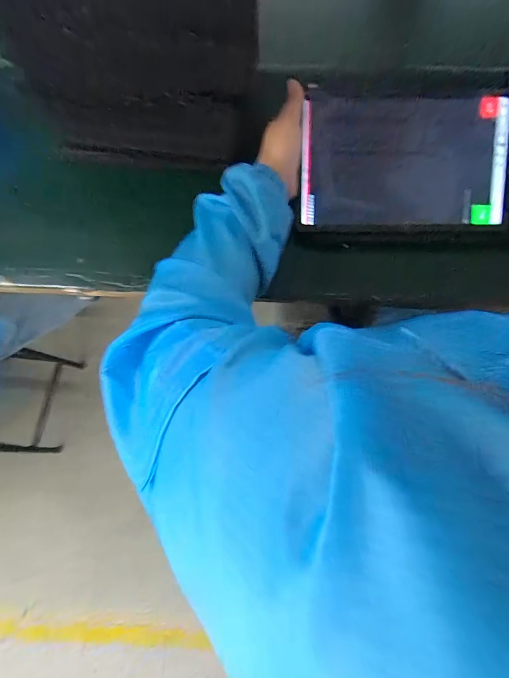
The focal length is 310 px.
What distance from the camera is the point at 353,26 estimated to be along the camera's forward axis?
71.3 centimetres

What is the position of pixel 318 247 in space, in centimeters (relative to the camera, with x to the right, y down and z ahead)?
(7.8, -11.1, 37.3)

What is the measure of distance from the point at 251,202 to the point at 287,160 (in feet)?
0.278

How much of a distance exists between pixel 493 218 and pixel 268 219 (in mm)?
261

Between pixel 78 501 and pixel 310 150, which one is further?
pixel 78 501

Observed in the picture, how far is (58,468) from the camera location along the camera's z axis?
96.7 cm

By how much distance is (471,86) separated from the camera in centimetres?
46.1

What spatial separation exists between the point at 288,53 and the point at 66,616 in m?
1.550

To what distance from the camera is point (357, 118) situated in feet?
1.112

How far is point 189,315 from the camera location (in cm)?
24.2

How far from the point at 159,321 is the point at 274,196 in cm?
18.7

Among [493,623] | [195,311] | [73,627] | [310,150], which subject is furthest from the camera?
[73,627]

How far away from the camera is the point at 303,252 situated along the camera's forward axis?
1.236ft

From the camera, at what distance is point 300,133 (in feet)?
1.139

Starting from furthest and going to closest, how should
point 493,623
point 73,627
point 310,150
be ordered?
1. point 73,627
2. point 310,150
3. point 493,623

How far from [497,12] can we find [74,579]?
1.624m

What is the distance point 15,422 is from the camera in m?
0.985

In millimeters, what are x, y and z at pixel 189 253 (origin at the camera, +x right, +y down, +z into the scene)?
(-61, -83, 297)

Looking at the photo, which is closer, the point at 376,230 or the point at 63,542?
the point at 376,230

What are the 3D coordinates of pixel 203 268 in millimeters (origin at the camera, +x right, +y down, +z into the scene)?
(-47, -66, 287)

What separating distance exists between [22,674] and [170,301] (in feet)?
4.172

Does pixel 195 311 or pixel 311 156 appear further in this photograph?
pixel 311 156

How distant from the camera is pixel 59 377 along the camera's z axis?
108.3cm
